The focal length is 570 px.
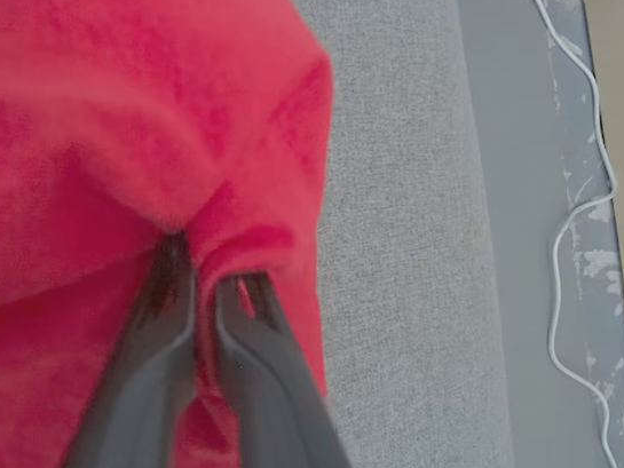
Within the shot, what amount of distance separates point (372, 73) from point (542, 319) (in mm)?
664

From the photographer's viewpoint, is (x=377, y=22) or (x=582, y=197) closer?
(x=377, y=22)

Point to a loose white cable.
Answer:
[575, 209]

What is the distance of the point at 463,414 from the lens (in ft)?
0.849

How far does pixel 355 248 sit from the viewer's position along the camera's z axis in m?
0.224

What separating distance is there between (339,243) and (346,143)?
1.54 inches

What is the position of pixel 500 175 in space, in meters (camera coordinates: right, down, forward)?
(0.248, -0.079, 0.790)

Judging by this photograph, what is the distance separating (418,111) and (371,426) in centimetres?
13.2

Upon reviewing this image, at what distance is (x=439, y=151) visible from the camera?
0.261 m

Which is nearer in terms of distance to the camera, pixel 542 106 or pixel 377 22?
pixel 377 22

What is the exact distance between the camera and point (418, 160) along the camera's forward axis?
0.823ft

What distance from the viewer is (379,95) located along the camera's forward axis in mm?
238

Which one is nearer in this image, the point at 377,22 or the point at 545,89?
the point at 377,22

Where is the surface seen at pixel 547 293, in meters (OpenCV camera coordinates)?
(0.313, 0.078, 0.820)

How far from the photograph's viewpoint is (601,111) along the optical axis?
0.863m

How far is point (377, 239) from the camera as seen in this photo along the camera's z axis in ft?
0.760

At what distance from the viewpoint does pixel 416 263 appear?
0.245 m

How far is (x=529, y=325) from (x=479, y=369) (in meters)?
0.574
